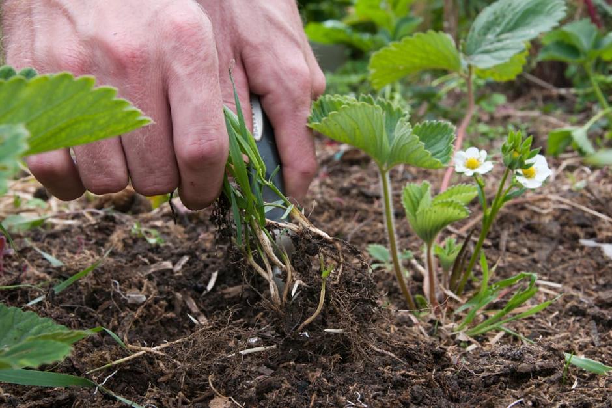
Along its longest axis, the green stem at x=392, y=237 measures 7.1 centimeters.
Between the small twig at x=318, y=308 and the reddish plant stem at x=461, y=129, the more distant from the lens is the reddish plant stem.
The z-distance from the camera to the garden trowel is 44.4 centimeters.
